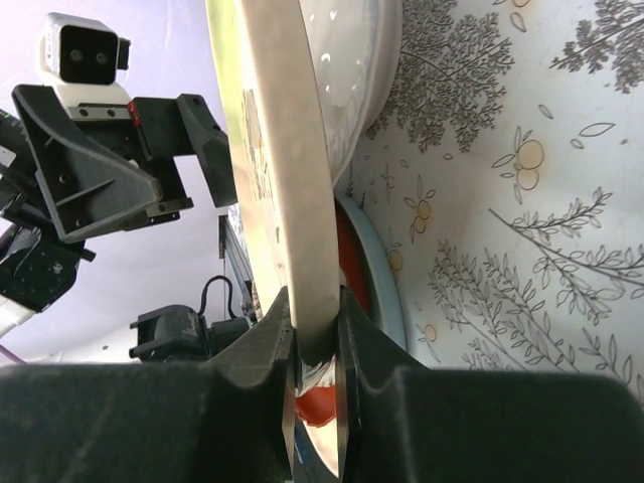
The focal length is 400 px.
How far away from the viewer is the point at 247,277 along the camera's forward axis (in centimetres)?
59.5

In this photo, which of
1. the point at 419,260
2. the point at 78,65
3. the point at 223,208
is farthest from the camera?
the point at 223,208

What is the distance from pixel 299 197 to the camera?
89 mm

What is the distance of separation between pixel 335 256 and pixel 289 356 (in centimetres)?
2.7

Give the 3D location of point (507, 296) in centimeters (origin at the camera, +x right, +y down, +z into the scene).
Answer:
(6.8, 1.8, 14.4)

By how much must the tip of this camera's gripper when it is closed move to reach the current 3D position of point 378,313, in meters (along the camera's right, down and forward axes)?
(0.030, 0.015, 0.053)

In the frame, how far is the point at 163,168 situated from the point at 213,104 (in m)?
0.375

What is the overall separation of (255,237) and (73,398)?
224 millimetres

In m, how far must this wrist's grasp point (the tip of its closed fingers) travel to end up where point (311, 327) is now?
0.044

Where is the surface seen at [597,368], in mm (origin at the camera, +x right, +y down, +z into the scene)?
(81, 36, 115)

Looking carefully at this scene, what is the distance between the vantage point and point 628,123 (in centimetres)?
10.3

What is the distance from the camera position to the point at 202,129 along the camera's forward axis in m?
0.322

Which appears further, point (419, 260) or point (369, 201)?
point (369, 201)

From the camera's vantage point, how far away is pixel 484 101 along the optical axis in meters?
0.147

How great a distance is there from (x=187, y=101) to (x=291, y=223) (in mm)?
286

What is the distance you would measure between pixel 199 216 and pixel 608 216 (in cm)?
71.5

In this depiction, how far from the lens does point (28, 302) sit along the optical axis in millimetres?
362

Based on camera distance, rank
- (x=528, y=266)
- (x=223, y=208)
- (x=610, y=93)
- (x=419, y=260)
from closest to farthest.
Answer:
1. (x=610, y=93)
2. (x=528, y=266)
3. (x=419, y=260)
4. (x=223, y=208)

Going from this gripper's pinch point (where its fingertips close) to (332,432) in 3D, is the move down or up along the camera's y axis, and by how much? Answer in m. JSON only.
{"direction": "down", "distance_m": 0.114}

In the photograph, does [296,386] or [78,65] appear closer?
[296,386]

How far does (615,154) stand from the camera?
10.6cm

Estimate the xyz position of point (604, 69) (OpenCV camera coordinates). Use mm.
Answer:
(77, -48, 107)

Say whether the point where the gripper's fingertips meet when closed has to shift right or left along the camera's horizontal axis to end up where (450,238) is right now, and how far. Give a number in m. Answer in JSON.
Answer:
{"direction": "right", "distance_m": 0.057}

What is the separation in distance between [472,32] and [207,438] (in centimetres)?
16.4

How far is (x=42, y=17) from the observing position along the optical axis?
1.757ft

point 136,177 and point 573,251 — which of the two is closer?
point 573,251

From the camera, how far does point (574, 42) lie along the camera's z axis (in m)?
0.114
